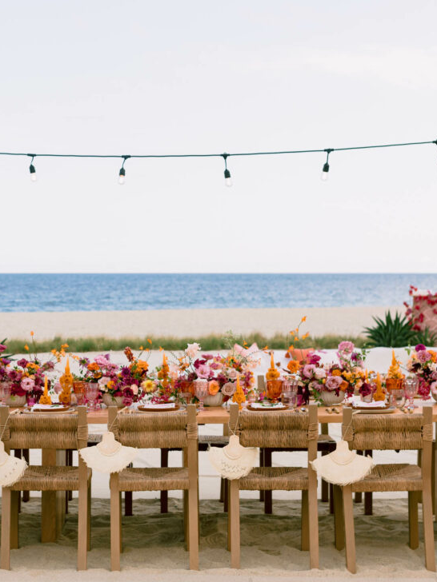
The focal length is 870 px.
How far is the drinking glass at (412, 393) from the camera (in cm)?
477.7
